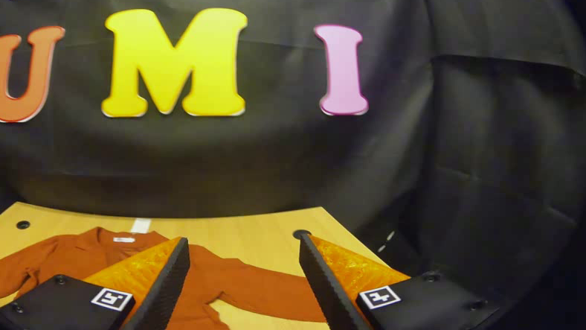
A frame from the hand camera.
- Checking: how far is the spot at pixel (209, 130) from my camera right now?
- 0.567 metres
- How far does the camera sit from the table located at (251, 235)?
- 0.627 metres
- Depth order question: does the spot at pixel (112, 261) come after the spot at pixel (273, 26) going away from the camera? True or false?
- False
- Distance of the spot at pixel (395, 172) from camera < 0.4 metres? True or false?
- False
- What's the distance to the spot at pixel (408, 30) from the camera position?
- 0.742 metres
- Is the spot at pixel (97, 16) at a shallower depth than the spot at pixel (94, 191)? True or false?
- True
